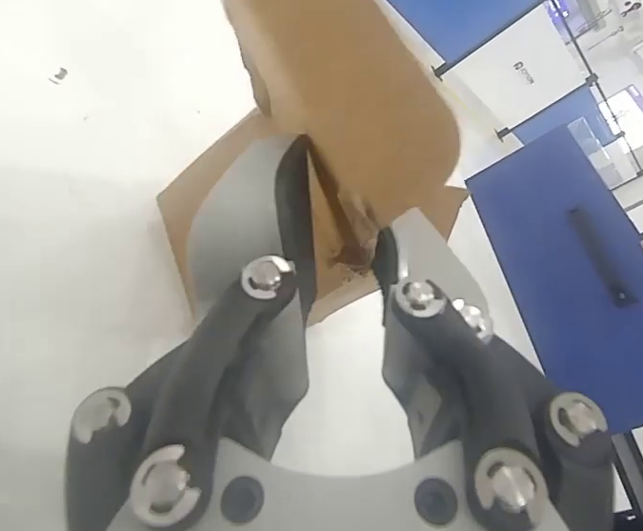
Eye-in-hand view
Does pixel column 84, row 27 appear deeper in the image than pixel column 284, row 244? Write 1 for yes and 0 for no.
1

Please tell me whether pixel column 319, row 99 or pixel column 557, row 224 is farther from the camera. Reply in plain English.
Pixel column 557, row 224 lies farther out.

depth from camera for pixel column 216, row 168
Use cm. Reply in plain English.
Roughly 18.9 cm.

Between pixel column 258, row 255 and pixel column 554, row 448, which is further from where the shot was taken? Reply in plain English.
That's pixel column 258, row 255.

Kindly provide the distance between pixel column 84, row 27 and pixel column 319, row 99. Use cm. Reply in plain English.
Estimated: 17.9 cm.

